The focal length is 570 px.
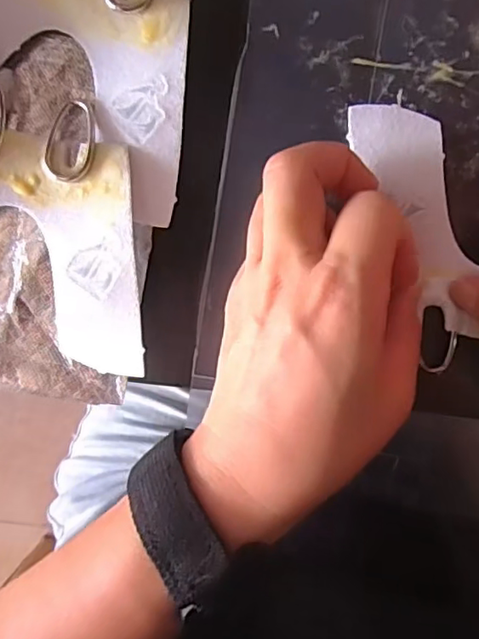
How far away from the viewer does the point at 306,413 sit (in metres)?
0.180

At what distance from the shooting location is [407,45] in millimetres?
226

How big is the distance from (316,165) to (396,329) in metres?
0.066

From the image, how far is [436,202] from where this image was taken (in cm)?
23.0

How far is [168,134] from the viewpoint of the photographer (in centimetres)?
23.3

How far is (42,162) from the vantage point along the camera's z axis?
9.25 inches

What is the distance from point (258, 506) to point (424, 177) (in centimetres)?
14.3

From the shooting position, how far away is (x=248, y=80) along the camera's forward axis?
229 millimetres

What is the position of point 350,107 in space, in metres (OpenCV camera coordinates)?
(0.045, -0.087, 0.230)

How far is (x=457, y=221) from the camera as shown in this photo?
0.235m

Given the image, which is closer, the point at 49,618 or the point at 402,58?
the point at 49,618

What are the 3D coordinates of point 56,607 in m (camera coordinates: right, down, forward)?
(-0.060, 0.095, 0.197)

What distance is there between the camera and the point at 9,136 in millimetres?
234

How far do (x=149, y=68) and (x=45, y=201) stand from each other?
0.068 m

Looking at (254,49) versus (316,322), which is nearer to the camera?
(316,322)

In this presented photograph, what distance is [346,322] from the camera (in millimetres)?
179

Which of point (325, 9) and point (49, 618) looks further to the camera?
point (325, 9)

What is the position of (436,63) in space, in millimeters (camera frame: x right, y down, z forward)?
(80, -105, 226)

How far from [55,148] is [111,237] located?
44 mm

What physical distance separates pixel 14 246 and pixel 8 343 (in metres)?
0.041

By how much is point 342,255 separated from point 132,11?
13.3 cm
